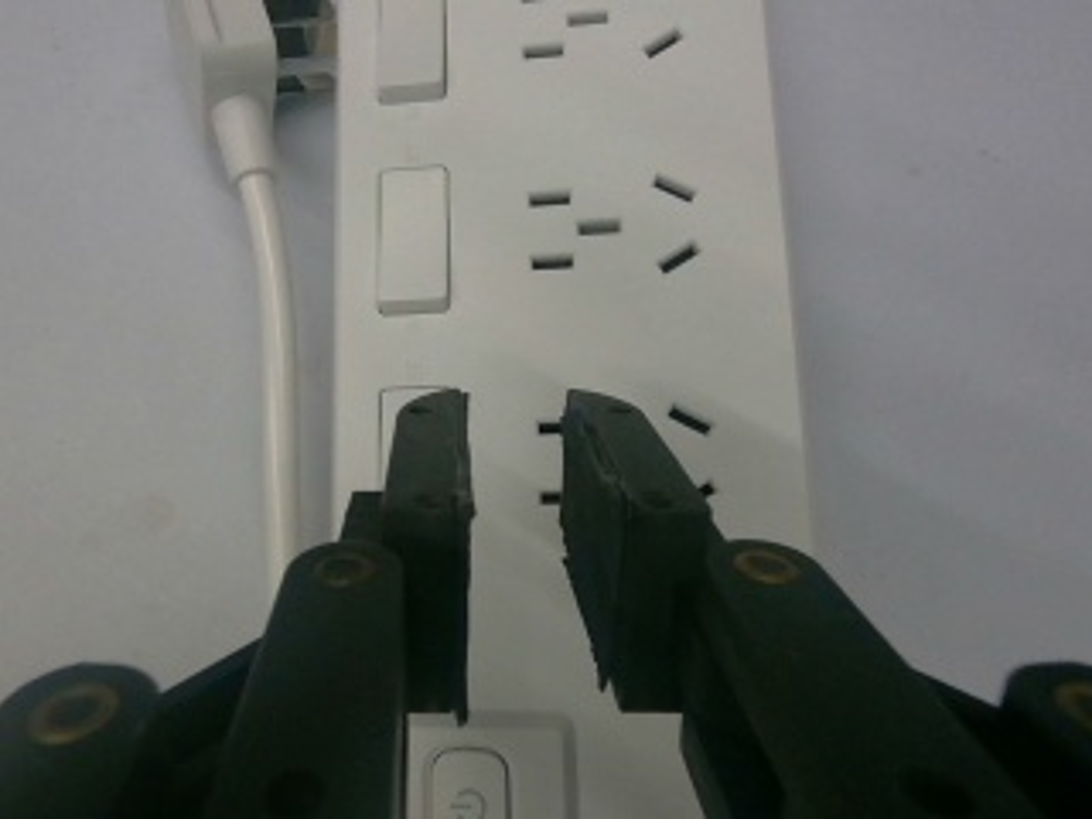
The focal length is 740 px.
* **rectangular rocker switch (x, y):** x=411, y=240
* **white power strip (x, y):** x=581, y=257
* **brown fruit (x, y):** not in view
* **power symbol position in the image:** x=479, y=783
